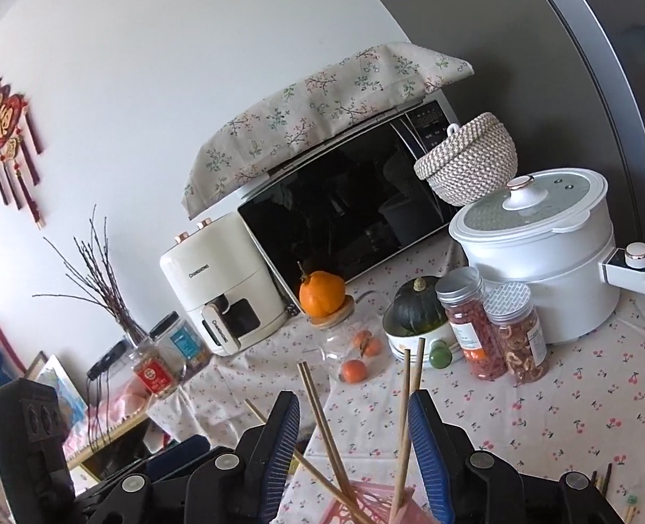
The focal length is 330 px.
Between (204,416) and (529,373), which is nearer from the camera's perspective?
(529,373)

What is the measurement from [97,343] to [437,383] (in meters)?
1.16

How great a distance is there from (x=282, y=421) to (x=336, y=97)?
0.58 m

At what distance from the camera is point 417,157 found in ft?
1.89

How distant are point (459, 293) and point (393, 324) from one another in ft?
0.57

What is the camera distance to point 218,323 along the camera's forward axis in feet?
2.14

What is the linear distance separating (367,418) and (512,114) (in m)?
0.70

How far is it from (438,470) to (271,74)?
1007mm

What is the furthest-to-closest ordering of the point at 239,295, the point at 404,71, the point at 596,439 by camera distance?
the point at 239,295, the point at 404,71, the point at 596,439

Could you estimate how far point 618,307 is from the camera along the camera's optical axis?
12.38 inches

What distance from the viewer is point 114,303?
88.9cm

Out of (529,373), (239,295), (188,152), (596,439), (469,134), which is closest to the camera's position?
(596,439)

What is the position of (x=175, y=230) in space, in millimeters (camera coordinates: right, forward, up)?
(-442, 917, 108)

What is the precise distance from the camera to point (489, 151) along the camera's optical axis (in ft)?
1.35

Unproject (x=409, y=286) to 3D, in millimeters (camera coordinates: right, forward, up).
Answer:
(137, 503, -37)

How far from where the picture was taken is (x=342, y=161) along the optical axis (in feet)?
1.96

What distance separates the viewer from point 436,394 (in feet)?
1.34

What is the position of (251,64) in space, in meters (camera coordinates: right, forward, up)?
(-0.222, 0.835, 0.596)

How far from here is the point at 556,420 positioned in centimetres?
25.7

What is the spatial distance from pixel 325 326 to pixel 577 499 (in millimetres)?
495

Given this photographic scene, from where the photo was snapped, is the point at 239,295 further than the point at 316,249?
Yes

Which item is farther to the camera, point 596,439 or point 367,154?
point 367,154

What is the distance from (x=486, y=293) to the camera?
34.7cm
